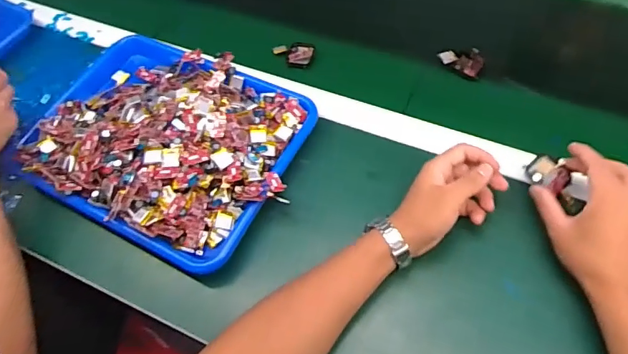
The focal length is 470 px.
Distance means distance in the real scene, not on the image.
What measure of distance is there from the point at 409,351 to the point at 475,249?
4.86 inches

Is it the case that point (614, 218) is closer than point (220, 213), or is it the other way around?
point (614, 218)

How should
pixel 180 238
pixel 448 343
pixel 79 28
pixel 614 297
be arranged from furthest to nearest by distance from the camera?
pixel 79 28, pixel 180 238, pixel 448 343, pixel 614 297

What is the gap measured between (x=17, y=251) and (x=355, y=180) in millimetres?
394

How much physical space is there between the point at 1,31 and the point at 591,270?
83.0 cm

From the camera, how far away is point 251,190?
1.664 ft

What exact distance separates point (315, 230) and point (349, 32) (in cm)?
39.6

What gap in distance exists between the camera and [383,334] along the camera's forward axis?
467mm

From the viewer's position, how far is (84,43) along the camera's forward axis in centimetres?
73.1

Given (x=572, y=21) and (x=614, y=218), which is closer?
(x=614, y=218)

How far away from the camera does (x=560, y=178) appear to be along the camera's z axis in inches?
18.97

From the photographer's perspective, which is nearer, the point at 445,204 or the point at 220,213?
the point at 445,204

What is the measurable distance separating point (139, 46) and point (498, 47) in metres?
0.96

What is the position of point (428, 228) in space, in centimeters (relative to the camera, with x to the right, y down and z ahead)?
(11.2, 5.0, 45.2)

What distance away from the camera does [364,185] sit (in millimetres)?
609

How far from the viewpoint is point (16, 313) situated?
0.49 meters

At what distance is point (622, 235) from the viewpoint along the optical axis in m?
0.41

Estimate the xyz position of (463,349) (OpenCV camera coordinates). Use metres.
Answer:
(0.143, 0.163, 0.449)

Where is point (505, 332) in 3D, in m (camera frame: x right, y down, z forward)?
(0.182, 0.147, 0.445)

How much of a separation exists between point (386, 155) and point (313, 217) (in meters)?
0.12

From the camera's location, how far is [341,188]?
0.60 meters

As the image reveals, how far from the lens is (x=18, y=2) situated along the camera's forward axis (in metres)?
0.77

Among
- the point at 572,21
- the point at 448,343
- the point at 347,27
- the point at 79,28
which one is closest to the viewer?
the point at 448,343
